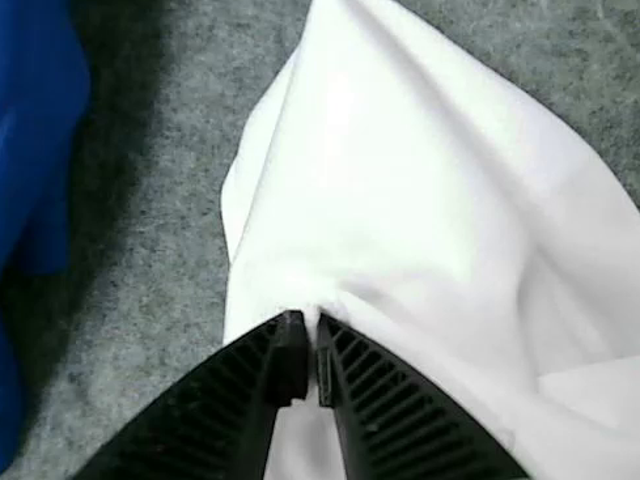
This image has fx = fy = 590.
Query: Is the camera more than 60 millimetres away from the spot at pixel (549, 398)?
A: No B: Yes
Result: B
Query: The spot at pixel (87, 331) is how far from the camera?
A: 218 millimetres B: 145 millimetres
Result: B
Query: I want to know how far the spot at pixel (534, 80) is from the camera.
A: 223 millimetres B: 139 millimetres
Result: B
